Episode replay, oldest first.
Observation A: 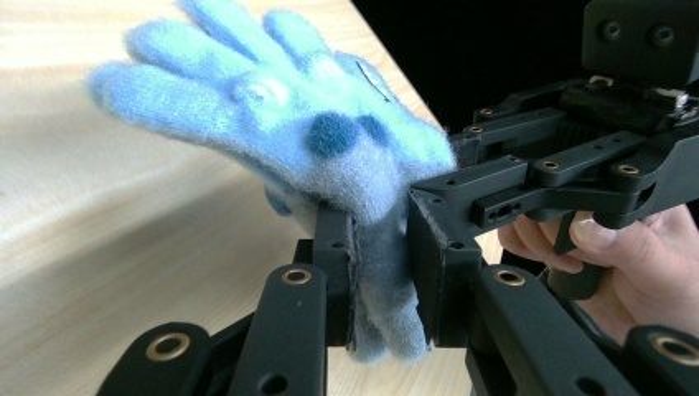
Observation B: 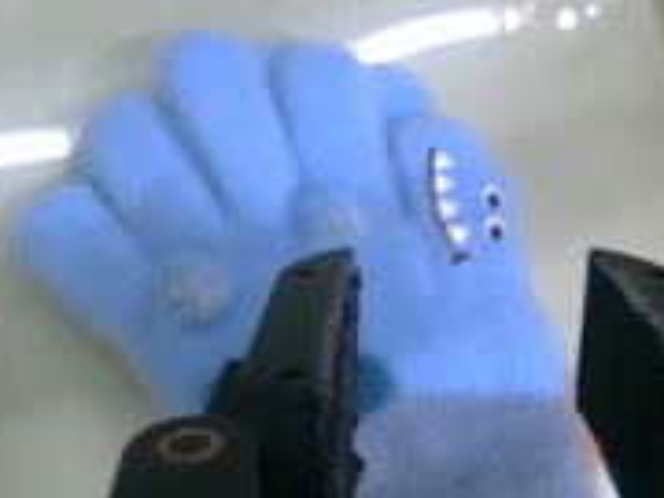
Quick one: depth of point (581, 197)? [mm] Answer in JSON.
{"estimate_mm": 192}
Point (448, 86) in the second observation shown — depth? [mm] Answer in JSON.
{"estimate_mm": 189}
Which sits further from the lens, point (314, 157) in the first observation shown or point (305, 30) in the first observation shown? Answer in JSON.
{"estimate": "point (305, 30) in the first observation shown"}
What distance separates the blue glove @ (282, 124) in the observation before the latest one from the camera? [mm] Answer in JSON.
{"estimate_mm": 92}
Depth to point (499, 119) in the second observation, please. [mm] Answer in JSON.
{"estimate_mm": 191}
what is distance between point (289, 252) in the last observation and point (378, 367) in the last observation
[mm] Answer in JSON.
{"estimate_mm": 27}
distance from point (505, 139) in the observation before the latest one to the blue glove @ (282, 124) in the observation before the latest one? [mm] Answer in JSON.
{"estimate_mm": 110}
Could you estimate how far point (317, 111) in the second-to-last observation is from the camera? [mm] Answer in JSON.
{"estimate_mm": 98}
